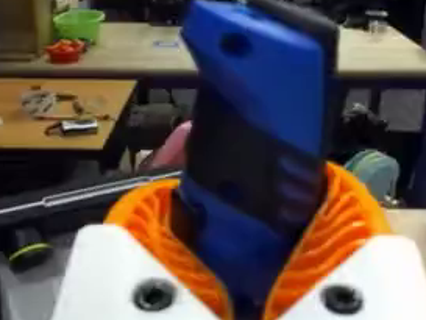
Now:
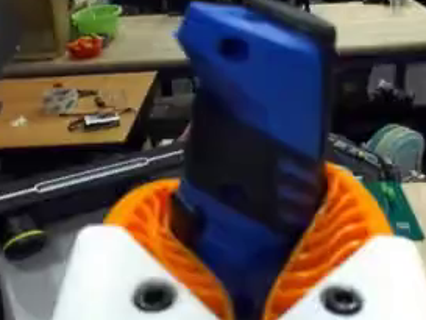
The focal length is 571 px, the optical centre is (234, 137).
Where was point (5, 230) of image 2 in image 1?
[11, 242]
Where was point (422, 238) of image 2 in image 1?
hidden
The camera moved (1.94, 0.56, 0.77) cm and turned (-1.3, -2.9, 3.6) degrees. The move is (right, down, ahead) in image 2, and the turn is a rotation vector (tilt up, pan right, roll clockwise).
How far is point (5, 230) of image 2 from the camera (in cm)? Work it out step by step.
Same point in image 1: (11, 242)
Lens distortion: small
Corrected for the turn = (11, 242) rotated by (1.3, 2.9, -3.6) degrees = (51, 239)
Disparity in x = 51 - 5 = 46 px
Pixels from centre = 51 - 234 = -183 px
Depth = (focal length * move right - pixels from centre * move ahead) / disparity = (571 * 1.94 - (-183) * 0.77) / 46 = (1107.74 - (-140.91)) / 46 = 1248.65 / 46 = 27.1 cm
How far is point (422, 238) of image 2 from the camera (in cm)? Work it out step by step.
Same point in image 1: hidden, so can't triangulate
Depth ~ 82.2 cm
